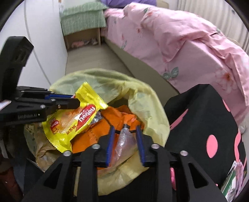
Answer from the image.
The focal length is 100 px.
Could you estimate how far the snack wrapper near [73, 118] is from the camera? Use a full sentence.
The snack wrapper near [73, 118] has a depth from the camera of 142 millimetres.
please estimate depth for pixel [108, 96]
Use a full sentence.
The distance between the lens and pixel [108, 96] is 198 millimetres.
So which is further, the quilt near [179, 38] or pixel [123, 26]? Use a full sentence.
Between the quilt near [179, 38] and pixel [123, 26], the greater distance from the camera belongs to pixel [123, 26].
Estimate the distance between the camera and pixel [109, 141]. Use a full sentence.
Seen from the camera, pixel [109, 141] lies at a depth of 88 millimetres.
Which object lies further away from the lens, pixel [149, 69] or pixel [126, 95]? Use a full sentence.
Looking at pixel [149, 69] and pixel [126, 95], the one further back is pixel [149, 69].
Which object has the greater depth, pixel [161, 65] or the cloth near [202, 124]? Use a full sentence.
When pixel [161, 65] and the cloth near [202, 124] are compared by camera distance, the farther is pixel [161, 65].
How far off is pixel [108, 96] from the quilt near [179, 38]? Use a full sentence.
The vector from the quilt near [179, 38] to pixel [108, 96] has a length of 371 millimetres.
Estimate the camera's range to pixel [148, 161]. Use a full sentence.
The photo places pixel [148, 161] at a depth of 63 millimetres.
